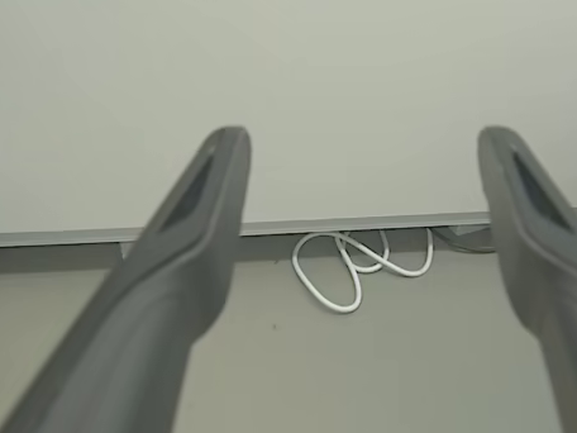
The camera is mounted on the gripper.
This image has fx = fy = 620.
Q: Work out whether the spot at pixel <132, 112> or the spot at pixel <257, 263> is the more distant one.
A: the spot at pixel <257, 263>
Q: Work out whether the spot at pixel <502, 25> or the spot at pixel <429, 238> is the more distant one.
A: the spot at pixel <429, 238>
Q: Work out whether the spot at pixel <391, 291> or the spot at pixel <242, 27> is the more distant one.
A: the spot at pixel <391, 291>
Q: From where this photo was taken, how far away is the spot at pixel <23, 72>? Round it.
A: 28in
Q: Please determine how far apart the spot at pixel <23, 72> and the spot at pixel <429, 238> are. Round it.
A: 22in
Q: Distance of the spot at pixel <257, 263> relative to the spot at pixel <391, 291>? Round it.
A: 7in
Q: What is the Euclidean distance between the spot at pixel <132, 112> and the spot at pixel <242, 27>? Round it.
A: 7in
